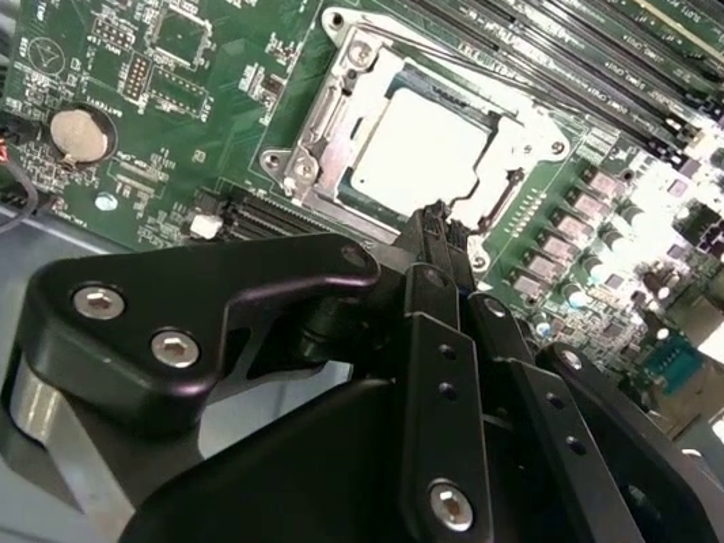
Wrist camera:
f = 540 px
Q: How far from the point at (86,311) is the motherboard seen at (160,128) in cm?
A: Estimated: 15.0 centimetres.
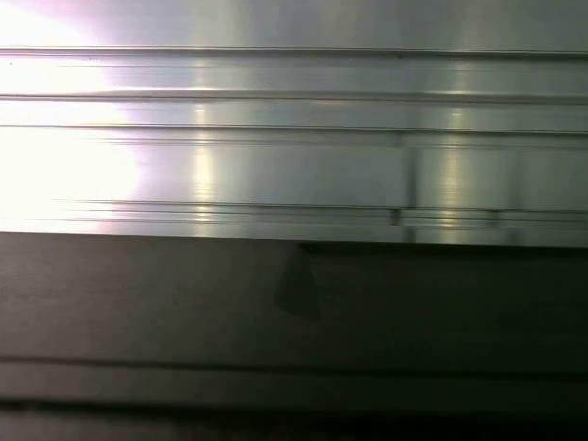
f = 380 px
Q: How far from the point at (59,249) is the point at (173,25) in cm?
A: Estimated: 22.2 centimetres.
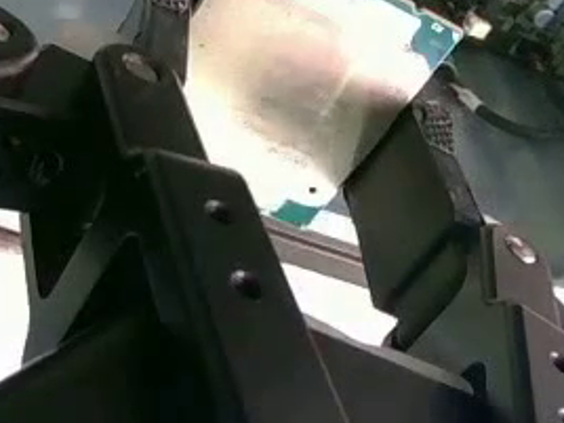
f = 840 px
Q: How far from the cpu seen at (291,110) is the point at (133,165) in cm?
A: Estimated: 6.2 centimetres.
